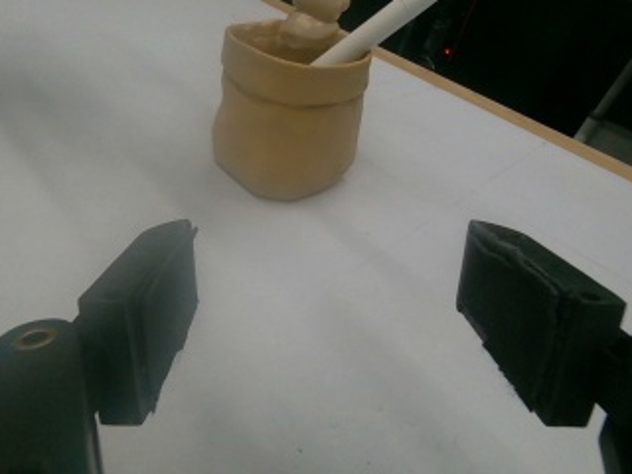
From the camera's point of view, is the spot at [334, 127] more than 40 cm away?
No

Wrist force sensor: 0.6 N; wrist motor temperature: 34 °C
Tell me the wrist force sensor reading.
0.6 N

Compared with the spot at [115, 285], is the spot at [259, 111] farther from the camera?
Yes

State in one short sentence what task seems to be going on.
The gripper seems to be approaching a tan container on a table, perhaps to grasp it or something in it.

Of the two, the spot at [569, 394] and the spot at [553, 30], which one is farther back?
The spot at [553, 30]

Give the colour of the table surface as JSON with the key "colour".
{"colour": "white"}

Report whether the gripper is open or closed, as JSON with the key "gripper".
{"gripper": "open"}

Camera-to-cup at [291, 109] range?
20.4 cm

